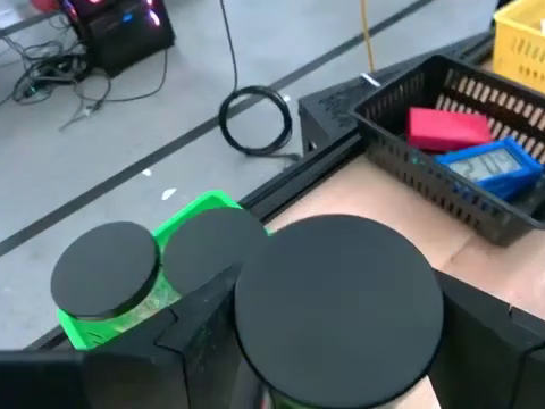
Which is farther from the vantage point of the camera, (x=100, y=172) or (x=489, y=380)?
(x=100, y=172)

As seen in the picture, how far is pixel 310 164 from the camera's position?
29.7 cm

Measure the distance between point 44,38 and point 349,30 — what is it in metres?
1.901

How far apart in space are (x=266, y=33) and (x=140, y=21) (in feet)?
2.270

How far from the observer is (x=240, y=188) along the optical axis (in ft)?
4.671

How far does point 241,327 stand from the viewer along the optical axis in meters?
0.078

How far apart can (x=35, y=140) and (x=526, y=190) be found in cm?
202.8

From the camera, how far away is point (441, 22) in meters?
1.952

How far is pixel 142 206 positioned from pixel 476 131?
4.362 ft

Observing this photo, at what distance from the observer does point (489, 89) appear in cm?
28.5

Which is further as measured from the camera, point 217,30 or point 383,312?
point 217,30

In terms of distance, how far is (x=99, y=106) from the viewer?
6.206ft

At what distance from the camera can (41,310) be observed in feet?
3.973

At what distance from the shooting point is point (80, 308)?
0.487ft

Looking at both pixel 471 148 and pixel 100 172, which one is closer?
pixel 471 148

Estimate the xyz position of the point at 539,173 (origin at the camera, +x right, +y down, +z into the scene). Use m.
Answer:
(0.187, -0.022, 0.247)

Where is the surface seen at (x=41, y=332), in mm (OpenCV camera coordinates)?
(-718, 398, 1164)

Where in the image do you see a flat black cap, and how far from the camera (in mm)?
[333,289], 78 mm

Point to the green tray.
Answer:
[216, 200]
